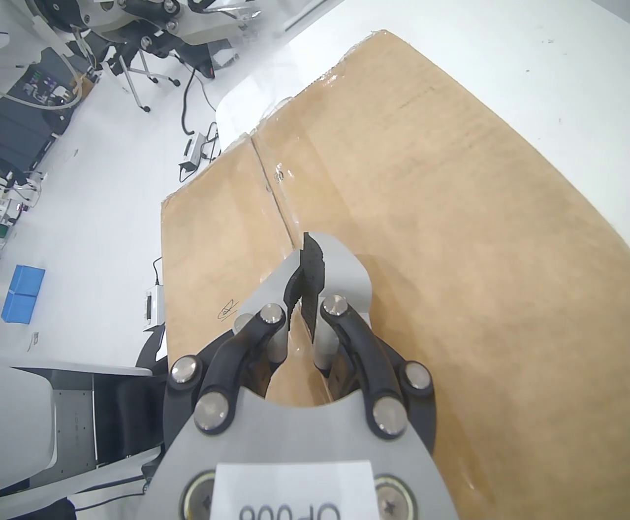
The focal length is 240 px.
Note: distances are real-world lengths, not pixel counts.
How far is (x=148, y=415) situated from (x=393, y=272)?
759 millimetres

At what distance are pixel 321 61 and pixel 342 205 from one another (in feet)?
1.454

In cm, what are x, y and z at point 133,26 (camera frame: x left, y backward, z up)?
(12.3, -15.2, 16.1)

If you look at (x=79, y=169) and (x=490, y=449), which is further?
(x=79, y=169)

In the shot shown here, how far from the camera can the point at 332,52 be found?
420mm

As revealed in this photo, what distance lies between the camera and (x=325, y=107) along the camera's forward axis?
0.159m

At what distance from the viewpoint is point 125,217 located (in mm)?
1831

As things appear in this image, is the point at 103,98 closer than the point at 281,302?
No

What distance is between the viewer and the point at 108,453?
49.9 centimetres

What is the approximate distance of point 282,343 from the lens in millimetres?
83

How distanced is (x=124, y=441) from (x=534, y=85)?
3.242 ft

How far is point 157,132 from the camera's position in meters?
1.977

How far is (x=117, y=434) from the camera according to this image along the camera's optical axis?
0.524m

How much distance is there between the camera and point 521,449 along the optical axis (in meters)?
0.070

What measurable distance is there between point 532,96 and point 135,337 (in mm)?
1884

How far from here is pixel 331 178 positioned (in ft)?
0.459

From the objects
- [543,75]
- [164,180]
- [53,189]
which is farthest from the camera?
[53,189]

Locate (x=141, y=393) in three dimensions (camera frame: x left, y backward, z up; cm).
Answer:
(42.7, -58.8, -36.9)

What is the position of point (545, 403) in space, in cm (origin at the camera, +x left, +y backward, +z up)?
(-8.2, -7.1, -5.2)

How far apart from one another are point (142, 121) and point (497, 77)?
9.220 feet

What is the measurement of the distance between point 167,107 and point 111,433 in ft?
7.920

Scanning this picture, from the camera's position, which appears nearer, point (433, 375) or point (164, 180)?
point (433, 375)

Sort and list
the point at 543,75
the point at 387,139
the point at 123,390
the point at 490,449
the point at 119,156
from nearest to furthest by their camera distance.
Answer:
the point at 490,449
the point at 387,139
the point at 543,75
the point at 123,390
the point at 119,156
